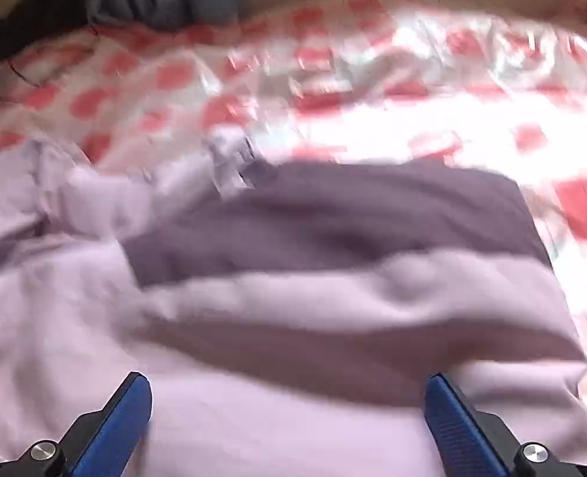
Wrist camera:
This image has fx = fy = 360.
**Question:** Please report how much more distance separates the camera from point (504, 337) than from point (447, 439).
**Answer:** 2.0 centimetres

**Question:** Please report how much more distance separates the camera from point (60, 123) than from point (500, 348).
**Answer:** 34.0 centimetres

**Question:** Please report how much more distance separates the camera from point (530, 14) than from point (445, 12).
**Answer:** 12.5 centimetres

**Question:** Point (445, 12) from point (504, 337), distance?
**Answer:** 62.3 centimetres

